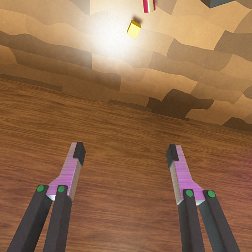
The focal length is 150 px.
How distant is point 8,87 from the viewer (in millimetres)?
399

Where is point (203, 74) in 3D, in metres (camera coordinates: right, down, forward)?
(0.193, -0.128, 0.378)

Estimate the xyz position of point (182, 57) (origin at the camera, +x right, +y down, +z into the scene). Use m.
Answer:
(0.130, -0.157, 0.349)

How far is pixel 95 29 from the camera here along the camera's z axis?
0.311 meters

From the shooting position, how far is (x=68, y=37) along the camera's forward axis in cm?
32.5

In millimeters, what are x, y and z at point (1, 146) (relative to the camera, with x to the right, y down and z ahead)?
(-253, 42, 303)

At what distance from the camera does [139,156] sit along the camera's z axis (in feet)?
1.230

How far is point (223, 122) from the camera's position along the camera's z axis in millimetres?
505

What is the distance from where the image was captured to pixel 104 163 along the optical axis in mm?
339

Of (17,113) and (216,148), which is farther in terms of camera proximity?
(216,148)

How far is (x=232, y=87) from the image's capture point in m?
0.403

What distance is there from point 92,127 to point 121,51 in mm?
198

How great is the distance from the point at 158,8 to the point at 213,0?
95 millimetres

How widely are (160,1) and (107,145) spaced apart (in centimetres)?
31.1

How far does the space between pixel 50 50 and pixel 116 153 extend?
28.9 cm

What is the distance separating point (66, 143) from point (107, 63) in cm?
21.5

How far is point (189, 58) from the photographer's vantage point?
350 millimetres

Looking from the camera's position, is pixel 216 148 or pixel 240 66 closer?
pixel 240 66

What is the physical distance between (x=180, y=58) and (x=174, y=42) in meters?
0.040

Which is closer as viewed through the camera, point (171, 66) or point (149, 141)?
point (171, 66)

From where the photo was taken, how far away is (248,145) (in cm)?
50.9
